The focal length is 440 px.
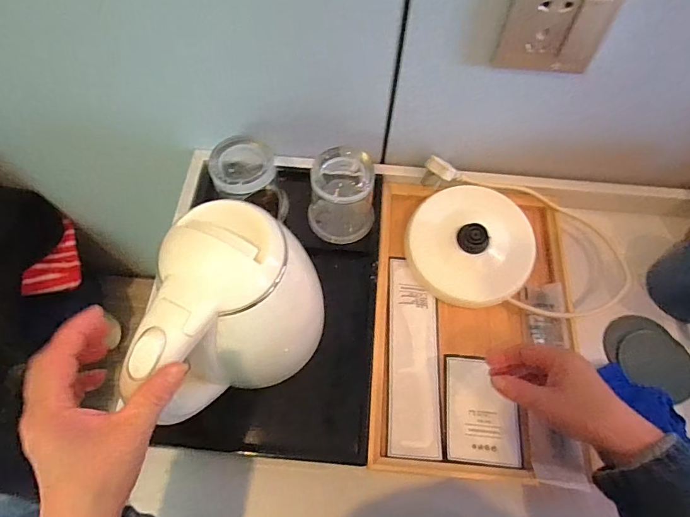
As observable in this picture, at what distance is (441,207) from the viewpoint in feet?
1.719

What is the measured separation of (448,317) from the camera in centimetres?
50.3

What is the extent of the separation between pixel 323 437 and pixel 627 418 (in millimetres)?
261

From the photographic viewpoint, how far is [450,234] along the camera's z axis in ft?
1.681

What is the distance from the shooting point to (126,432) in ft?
0.851

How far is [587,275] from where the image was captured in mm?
530

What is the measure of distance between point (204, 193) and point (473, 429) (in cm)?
40.5

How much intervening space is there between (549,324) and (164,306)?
0.400 m

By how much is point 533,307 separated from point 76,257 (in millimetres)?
691

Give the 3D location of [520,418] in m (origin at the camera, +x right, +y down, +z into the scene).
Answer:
(0.181, 0.165, 0.450)

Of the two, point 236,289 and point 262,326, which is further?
point 262,326

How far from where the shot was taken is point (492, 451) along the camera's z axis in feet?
1.425

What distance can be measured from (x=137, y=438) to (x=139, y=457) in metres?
0.013

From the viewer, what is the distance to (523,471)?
1.378 feet

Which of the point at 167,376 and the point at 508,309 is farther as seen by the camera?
the point at 508,309

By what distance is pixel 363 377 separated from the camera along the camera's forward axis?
0.450 metres

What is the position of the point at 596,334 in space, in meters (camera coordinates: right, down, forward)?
(0.287, 0.087, 0.498)

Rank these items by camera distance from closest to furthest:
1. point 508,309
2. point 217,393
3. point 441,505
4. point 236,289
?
1. point 236,289
2. point 217,393
3. point 441,505
4. point 508,309

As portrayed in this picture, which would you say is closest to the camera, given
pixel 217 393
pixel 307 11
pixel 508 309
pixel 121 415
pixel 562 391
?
pixel 121 415

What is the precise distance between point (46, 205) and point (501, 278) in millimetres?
672

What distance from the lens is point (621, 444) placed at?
32.1 cm

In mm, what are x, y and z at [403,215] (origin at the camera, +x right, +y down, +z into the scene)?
(75, -55, 557)

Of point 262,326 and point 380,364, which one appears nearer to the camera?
point 262,326
